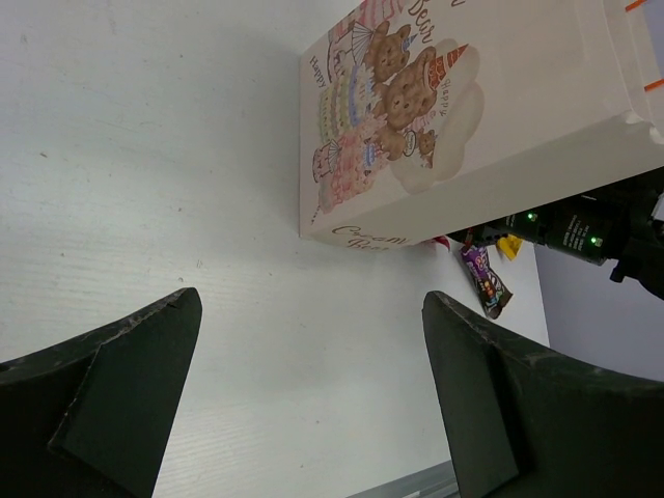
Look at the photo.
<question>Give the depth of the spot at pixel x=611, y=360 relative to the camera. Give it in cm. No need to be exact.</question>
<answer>Approx. 69 centimetres</answer>
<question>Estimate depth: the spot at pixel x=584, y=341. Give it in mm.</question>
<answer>Approx. 720 millimetres</answer>
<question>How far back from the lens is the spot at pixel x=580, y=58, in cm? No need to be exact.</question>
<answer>Approx. 23 centimetres</answer>
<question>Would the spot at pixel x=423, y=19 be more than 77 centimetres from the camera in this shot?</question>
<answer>No</answer>
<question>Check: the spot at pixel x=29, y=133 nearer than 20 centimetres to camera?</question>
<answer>No</answer>
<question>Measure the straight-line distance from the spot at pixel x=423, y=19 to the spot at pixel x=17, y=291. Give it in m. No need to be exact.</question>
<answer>Approx. 0.35 metres</answer>
